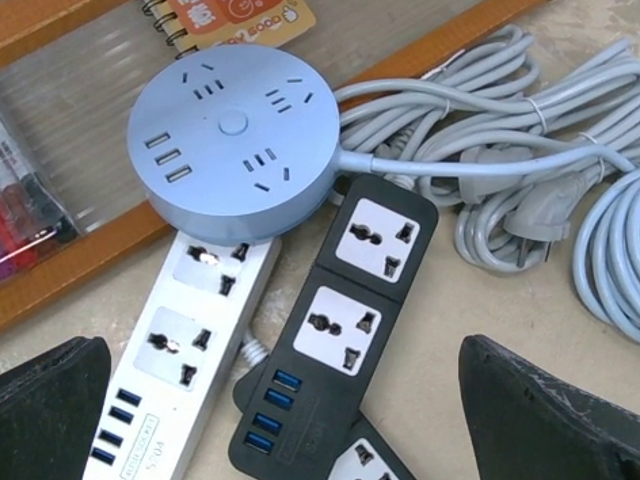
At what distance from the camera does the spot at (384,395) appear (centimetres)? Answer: That's 33.7 cm.
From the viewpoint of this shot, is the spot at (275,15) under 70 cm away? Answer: Yes
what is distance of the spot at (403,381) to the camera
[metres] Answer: I'd say 0.340 m.
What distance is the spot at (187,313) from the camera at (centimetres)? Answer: The depth is 29.9 cm.
